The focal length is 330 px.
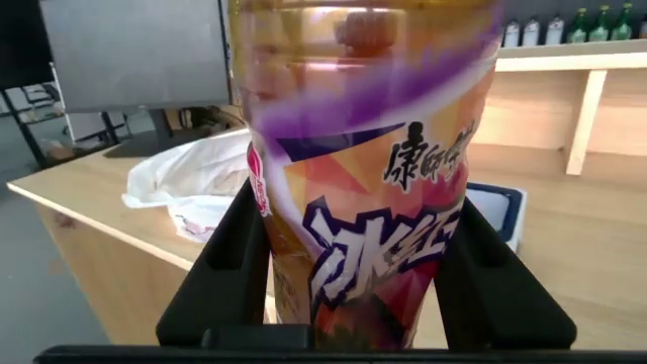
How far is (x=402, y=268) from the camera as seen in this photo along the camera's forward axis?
8.3 centimetres

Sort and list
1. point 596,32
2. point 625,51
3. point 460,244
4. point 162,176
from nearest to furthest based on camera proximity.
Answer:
1. point 460,244
2. point 625,51
3. point 162,176
4. point 596,32

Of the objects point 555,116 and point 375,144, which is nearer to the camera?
point 375,144

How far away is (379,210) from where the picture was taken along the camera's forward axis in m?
0.07

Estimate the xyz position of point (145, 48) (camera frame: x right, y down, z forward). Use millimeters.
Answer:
(-433, -325, 796)

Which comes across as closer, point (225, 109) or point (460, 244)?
point (460, 244)

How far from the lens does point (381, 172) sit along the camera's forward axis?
68mm

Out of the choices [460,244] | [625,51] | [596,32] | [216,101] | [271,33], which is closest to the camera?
[271,33]

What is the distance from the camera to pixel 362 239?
76mm

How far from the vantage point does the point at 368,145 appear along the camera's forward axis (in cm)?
6.5

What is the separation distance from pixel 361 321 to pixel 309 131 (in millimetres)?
55

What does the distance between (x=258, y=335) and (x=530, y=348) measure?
5.3 centimetres

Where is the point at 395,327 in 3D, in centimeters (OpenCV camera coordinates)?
(2.1, 4.2, 9.5)

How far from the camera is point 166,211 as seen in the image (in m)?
0.55

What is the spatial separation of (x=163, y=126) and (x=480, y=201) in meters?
0.82

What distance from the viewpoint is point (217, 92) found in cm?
78.4

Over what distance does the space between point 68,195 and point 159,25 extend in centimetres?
43.4

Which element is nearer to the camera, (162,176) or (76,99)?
(162,176)

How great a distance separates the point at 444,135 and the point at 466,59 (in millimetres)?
15

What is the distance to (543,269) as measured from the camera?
0.34 meters

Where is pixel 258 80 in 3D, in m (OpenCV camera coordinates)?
(-0.013, -0.020, 0.066)

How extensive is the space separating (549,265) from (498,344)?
1.139 ft

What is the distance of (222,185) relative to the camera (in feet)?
2.00
